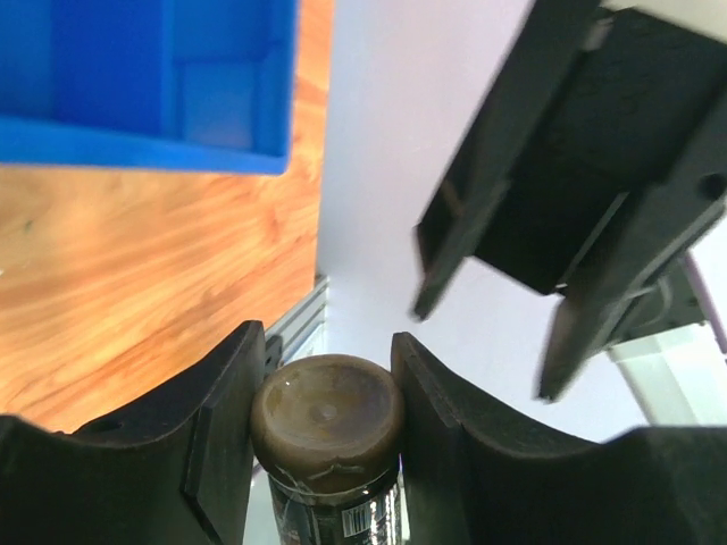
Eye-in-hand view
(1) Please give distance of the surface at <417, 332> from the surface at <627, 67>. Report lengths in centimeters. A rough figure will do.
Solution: About 60 cm.
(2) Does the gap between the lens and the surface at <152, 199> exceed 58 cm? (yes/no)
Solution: No.
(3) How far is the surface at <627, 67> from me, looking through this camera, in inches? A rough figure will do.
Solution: About 7 in.
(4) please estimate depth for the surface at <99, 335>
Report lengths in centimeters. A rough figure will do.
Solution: About 26 cm.
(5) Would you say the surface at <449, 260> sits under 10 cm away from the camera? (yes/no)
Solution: No.
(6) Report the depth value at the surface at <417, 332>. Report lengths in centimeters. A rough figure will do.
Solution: About 75 cm.
